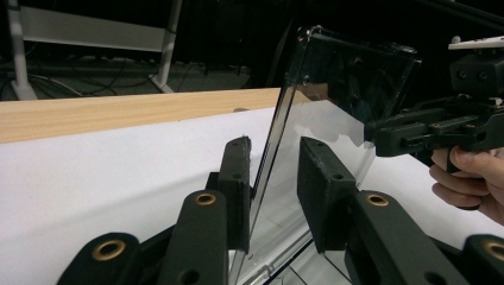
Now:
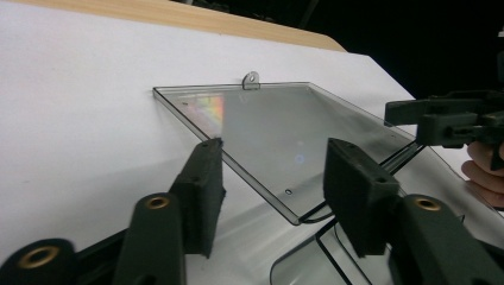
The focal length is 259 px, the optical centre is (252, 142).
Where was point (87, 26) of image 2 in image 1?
[61, 147]
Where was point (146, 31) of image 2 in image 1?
[112, 137]
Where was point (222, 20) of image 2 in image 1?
[185, 101]
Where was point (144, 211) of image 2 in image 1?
on the gripper
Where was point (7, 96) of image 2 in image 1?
out of view
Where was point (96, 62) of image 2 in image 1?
[69, 179]
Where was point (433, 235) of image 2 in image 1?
on the gripper
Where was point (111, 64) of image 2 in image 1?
[82, 177]
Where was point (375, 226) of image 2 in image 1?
on the gripper
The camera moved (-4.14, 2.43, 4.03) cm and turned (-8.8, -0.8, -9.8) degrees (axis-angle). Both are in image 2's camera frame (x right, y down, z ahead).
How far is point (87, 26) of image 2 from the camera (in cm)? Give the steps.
Same point in image 1: (61, 147)
Lens distortion: small
Without the rotation = (61, 147) rotated by (8.8, 0.8, 9.8) degrees = (68, 75)
Disparity in y = 75 − 26 = 49 px
Pixels from centre = 75 − 142 = -67 px
Depth = (focal length × move down − pixels from centre × move ahead) / disparity = (259 × 2.43 − (-67) × 4.03) / 49 = (629.37 − (-270.01)) / 49 = 899.38 / 49 = 18.4 cm
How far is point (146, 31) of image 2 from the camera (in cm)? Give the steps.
Same point in image 1: (112, 137)
Lens distortion: small
Without the rotation = (112, 137) rotated by (8.8, 0.8, 9.8) degrees = (120, 73)
Disparity in y = 73 − 31 = 42 px
Pixels from centre = 73 − 142 = -69 px
Depth = (focal length × move down − pixels from centre × move ahead) / disparity = (259 × 2.43 − (-69) × 4.03) / 42 = (629.37 − (-278.07)) / 42 = 907.44 / 42 = 21.6 cm
